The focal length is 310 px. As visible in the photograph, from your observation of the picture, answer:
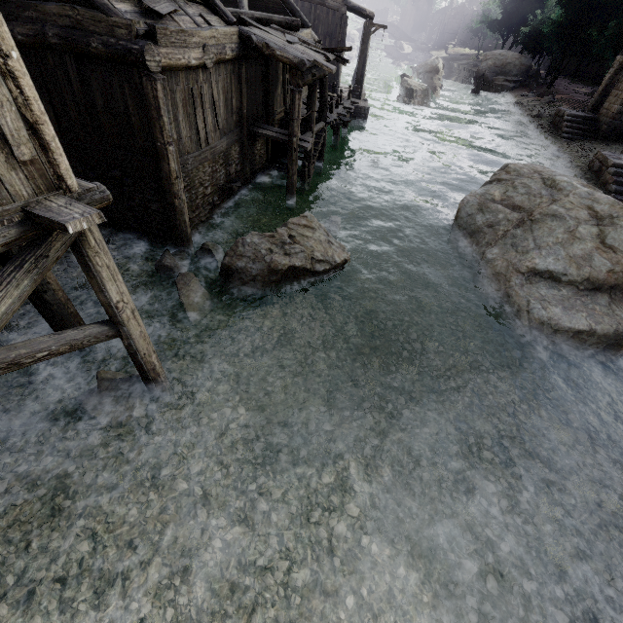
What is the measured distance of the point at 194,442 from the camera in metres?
6.42

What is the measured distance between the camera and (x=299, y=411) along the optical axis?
23.8 ft

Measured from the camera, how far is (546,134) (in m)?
26.5

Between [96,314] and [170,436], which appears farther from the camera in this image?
[96,314]

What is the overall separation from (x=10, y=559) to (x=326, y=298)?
336 inches

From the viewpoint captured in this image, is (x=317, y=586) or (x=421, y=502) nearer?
(x=317, y=586)

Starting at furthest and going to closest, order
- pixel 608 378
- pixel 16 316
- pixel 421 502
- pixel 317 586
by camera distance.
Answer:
pixel 608 378 > pixel 16 316 > pixel 421 502 > pixel 317 586

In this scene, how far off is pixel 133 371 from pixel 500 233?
41.5 feet

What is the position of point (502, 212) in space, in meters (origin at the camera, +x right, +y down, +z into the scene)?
(7.23, -3.74, 11.78)

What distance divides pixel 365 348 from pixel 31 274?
7218 mm

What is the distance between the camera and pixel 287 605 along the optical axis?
16.0 ft

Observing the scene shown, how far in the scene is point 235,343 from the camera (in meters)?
8.35

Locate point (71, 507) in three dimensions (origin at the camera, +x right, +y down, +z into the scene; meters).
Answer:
(-4.13, 3.37, 5.36)

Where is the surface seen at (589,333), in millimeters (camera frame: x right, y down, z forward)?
(7709, 608, 8641)

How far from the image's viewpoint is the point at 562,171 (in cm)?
2048

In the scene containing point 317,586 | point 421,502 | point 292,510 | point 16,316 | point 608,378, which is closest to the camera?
point 317,586

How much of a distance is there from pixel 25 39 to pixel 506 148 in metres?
29.0

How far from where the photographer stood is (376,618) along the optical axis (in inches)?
192

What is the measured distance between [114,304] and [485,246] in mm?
11957

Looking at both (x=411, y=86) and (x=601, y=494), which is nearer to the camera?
(x=601, y=494)

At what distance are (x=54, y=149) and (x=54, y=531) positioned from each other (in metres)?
5.81

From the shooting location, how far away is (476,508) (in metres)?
6.16

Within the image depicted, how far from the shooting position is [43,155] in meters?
3.60
